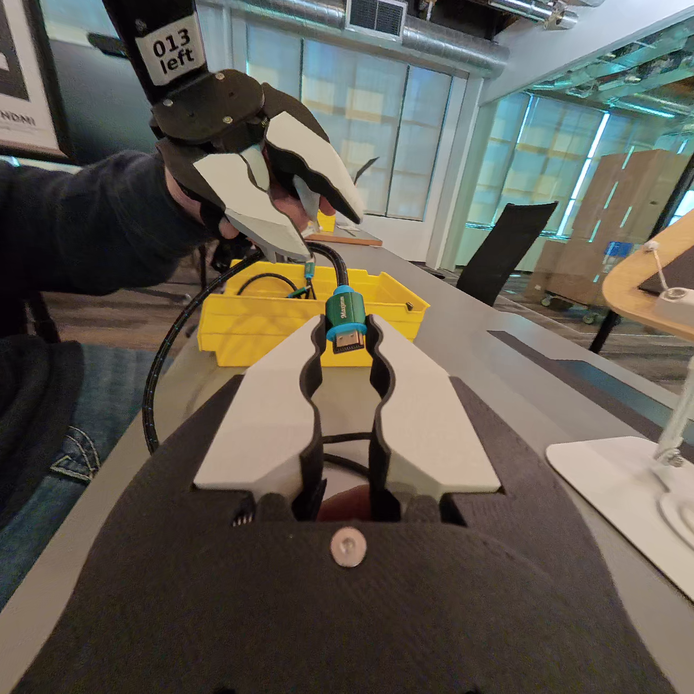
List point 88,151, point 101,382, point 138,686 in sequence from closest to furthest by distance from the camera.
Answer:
point 138,686 < point 101,382 < point 88,151

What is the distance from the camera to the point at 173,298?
2.516m

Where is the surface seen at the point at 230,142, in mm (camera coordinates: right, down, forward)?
(-78, -136, 193)

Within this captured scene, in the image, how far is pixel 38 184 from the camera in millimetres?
292

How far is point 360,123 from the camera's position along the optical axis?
4.388 meters

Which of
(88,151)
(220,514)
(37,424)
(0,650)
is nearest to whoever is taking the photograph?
(220,514)

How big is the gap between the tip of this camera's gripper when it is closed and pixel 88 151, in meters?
4.058

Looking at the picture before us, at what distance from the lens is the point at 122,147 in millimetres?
2829

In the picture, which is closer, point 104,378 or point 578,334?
point 104,378

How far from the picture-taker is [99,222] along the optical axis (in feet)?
0.965

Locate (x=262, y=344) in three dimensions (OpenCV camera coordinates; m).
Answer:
(-0.110, -0.003, 0.378)

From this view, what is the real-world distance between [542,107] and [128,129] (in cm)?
563.1

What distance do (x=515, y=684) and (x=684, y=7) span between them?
13.241 ft

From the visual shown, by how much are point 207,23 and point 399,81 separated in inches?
100.27

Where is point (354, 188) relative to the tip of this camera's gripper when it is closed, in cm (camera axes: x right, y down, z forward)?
(0.4, -8.2, 2.6)

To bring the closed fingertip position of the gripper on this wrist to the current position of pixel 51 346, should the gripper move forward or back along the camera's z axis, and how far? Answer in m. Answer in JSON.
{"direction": "forward", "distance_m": 0.185}

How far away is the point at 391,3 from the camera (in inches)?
126.63

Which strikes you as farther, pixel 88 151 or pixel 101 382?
pixel 88 151

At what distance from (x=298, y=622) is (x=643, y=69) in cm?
606.1

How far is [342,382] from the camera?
1.275 ft

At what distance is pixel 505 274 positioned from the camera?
43.09 inches

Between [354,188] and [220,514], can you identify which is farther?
[354,188]

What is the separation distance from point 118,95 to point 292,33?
8.115 feet

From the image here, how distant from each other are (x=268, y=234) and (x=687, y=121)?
6960 millimetres

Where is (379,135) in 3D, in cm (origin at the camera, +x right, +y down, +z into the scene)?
(50.1, -327.9, 451.2)

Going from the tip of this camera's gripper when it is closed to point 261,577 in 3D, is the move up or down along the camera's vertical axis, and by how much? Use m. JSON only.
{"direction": "down", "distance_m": 0.051}

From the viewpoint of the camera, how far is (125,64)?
101.62 inches
